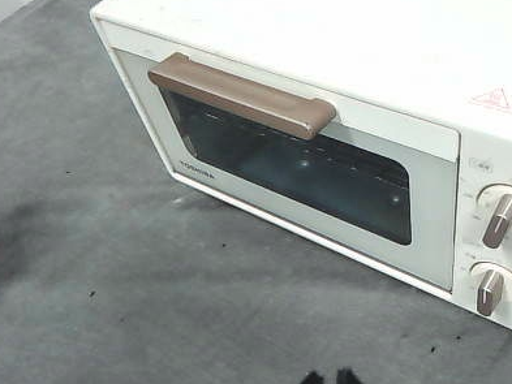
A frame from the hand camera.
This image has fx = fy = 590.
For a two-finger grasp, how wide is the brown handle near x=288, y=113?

2.3 centimeters

